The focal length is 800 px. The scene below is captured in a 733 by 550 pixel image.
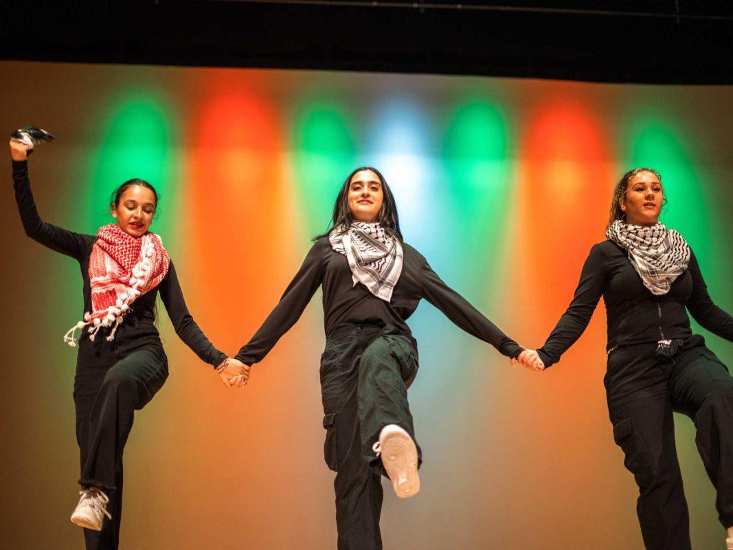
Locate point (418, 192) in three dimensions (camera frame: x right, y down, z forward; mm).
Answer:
(310, -499, 4788)

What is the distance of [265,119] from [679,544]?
3.22 metres

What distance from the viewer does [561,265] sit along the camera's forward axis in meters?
4.72

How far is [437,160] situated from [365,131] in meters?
0.47

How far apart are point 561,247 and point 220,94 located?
2.26 m

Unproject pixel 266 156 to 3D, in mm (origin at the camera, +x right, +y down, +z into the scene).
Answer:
(-599, -712, 4784)

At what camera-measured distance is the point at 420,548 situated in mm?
4323

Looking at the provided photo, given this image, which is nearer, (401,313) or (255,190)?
(401,313)

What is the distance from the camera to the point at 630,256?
346 centimetres

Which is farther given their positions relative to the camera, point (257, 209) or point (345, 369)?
point (257, 209)

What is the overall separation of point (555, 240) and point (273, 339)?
2060 mm

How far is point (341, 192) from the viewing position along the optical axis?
3.79 meters

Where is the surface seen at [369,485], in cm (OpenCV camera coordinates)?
(1, 77, 292)

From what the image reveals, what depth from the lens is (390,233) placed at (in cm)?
359

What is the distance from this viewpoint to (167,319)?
15.4ft

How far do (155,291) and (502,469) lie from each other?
2.17 meters

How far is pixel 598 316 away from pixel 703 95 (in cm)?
157

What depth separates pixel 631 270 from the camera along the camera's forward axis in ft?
11.2

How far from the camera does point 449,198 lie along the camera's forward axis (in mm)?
4795

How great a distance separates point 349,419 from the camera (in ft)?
9.90

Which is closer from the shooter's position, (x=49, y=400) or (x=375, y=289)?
(x=375, y=289)
